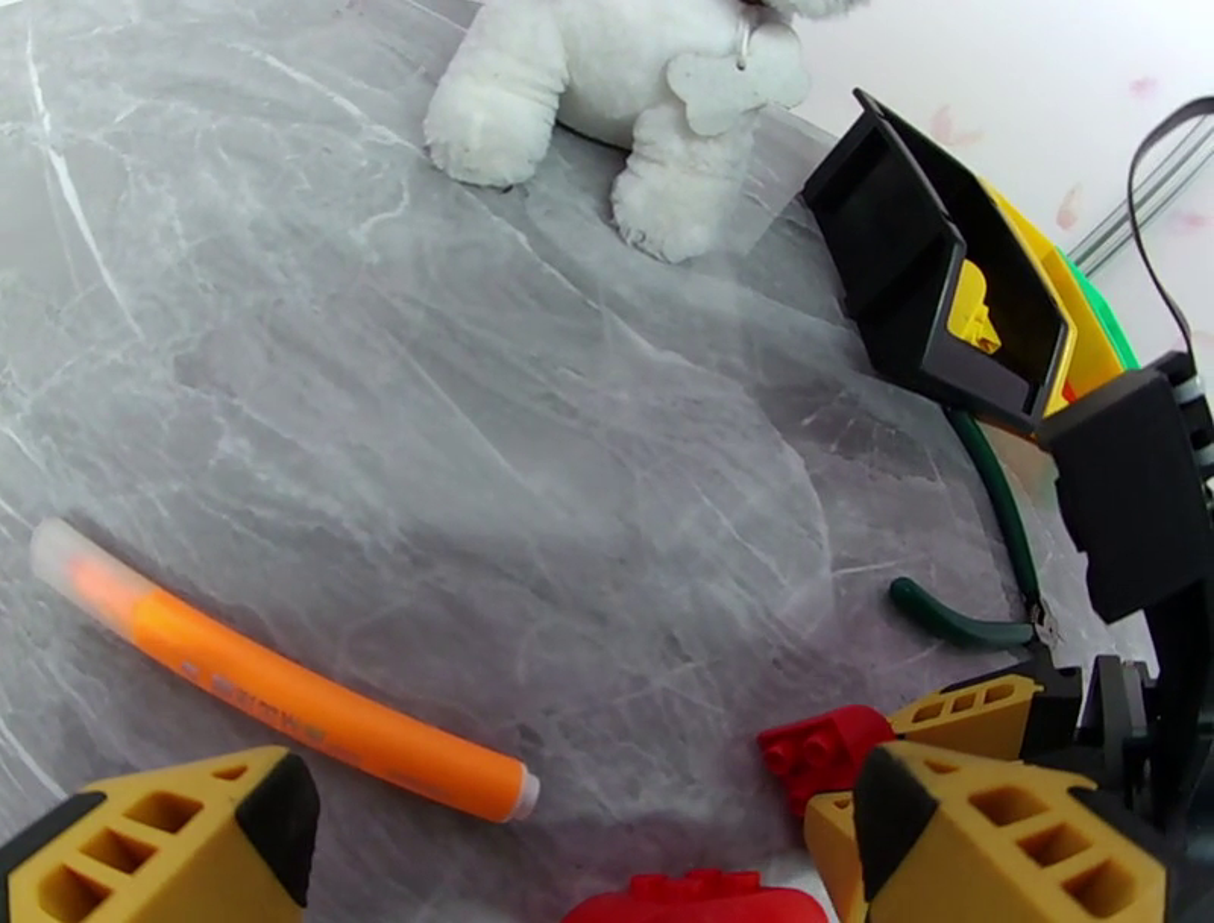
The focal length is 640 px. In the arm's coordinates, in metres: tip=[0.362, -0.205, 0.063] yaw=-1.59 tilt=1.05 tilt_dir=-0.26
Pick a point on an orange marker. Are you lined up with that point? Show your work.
Orange marker: pixel (389, 744)
Where the gripper would land, going straight down: (519, 793)
Offset right in the image ≈ -0.028 m
Offset up in the image ≈ 0.008 m
Image right, in the arm's axes = (cos(yaw), sin(yaw)) = (cos(-1.59), sin(-1.59)) = (-0.019, -1.000)
Image up, in the arm's axes = (-sin(yaw), cos(yaw)) = (1.000, -0.019)
Move = offset right × image right + offset up × image up = -0.028 × (-0.019, -1.000) + 0.008 × (1.000, -0.019) = (0.009, 0.028) m
Goal = tip + move = (0.362, -0.205) + (0.009, 0.028) = (0.371, -0.177) m
Length of the move = √(0.009² + 0.028²) = 0.029 m
Lined up (within 0.02 m)? 0.029 ≥ 0.02, so no
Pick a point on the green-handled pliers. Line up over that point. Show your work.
Green-handled pliers: pixel (917, 603)
Where the gripper would land, going straight down: (519, 793)
Offset right in the image ≈ 0.154 m
Offset up in the image ≈ 0.063 m
Image right, in the arm's axes = (cos(yaw), sin(yaw)) = (cos(-1.59), sin(-1.59)) = (-0.019, -1.000)
Image up, in the arm's axes = (-sin(yaw), cos(yaw)) = (1.000, -0.019)
Move = offset right × image right + offset up × image up = 0.154 × (-0.019, -1.000) + 0.063 × (1.000, -0.019) = (0.060, -0.155) m
Goal = tip + move = (0.362, -0.205) + (0.060, -0.155) = (0.422, -0.360) m
Length of the move = √(0.060² + (-0.155)²) = 0.166 m
Lined up to begin with (within 0.02 m)? 0.166 ≥ 0.02, so no
